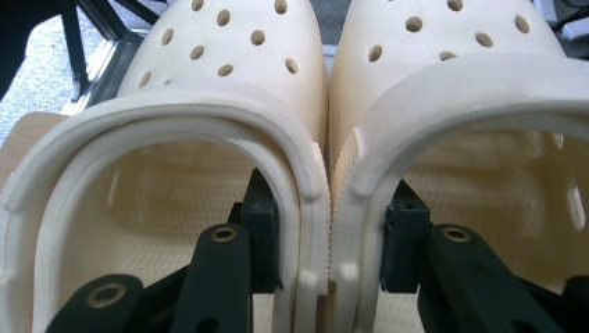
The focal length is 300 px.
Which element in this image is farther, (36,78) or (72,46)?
(36,78)

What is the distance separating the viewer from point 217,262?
0.200 feet

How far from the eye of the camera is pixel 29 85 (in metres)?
1.364

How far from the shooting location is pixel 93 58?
4.543 ft

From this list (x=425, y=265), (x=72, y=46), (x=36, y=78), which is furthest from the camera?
(x=36, y=78)

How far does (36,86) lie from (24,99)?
0.075m

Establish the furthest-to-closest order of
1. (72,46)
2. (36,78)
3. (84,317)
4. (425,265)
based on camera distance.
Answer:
(36,78), (72,46), (425,265), (84,317)

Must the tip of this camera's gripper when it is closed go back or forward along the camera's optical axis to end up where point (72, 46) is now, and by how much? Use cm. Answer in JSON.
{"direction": "forward", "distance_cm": 111.8}

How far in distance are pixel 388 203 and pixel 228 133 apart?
4.4 cm

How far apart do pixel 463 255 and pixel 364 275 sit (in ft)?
0.090

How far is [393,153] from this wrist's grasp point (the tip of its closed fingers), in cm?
4.5

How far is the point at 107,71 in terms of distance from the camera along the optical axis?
1.367 meters

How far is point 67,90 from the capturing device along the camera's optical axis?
1339mm

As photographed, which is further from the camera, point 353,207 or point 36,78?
point 36,78

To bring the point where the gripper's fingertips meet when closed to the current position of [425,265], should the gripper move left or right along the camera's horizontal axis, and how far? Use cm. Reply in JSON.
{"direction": "right", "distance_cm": 2.3}

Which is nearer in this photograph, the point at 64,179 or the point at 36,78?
the point at 64,179

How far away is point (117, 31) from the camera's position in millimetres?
1378

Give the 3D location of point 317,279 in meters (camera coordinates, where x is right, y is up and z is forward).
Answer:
(0.006, -0.031, 0.083)

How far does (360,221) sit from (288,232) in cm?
1.9

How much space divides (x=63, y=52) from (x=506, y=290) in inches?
73.74

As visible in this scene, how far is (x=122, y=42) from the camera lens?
4.690 ft

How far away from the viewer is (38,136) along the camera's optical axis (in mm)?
413

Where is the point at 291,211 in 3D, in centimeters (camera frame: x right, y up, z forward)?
(-0.1, -1.2, 7.9)

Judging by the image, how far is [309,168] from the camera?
0.076 meters

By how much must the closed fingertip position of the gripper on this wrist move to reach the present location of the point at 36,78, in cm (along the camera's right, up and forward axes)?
(-118.9, 41.0, 126.3)

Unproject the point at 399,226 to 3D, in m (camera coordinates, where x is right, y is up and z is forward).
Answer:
(0.026, -0.015, 0.074)

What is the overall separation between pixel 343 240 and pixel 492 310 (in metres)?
0.036
